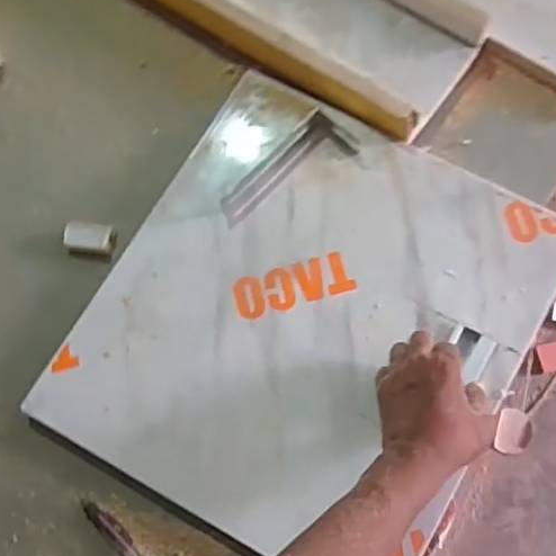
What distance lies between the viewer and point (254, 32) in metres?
0.734

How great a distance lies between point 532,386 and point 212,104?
99.4cm

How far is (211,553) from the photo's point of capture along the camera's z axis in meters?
0.563

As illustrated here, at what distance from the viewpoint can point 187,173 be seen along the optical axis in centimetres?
69.7

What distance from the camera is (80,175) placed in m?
0.735

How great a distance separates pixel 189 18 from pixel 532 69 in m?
0.382

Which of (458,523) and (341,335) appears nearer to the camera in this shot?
(341,335)

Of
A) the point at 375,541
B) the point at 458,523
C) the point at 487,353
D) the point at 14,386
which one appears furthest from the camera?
the point at 458,523

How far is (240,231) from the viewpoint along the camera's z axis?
663 millimetres

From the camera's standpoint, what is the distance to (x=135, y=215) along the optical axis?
2.331ft

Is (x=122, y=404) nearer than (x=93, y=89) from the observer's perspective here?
Yes

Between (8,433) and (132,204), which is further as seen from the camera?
(132,204)

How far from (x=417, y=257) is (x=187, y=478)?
29.8cm

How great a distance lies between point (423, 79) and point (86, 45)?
382 mm

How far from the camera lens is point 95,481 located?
1.957ft

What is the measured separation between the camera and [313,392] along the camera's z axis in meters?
0.585

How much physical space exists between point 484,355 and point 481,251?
10.3 centimetres

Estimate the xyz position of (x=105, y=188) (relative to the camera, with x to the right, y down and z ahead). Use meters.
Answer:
(-0.180, -0.090, 0.722)

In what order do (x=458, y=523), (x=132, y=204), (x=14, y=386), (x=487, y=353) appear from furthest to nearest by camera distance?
(x=458, y=523), (x=132, y=204), (x=14, y=386), (x=487, y=353)

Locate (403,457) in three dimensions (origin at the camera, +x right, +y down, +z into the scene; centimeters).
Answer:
(9.3, 13.2, 46.0)

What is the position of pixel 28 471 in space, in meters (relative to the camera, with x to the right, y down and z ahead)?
(-0.231, 0.181, 0.607)

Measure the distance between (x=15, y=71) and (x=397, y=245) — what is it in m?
0.482

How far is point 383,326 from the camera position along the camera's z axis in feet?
1.980
